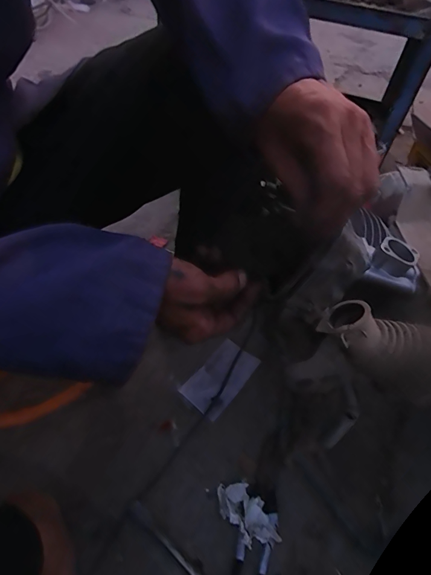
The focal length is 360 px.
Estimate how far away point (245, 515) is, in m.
0.442
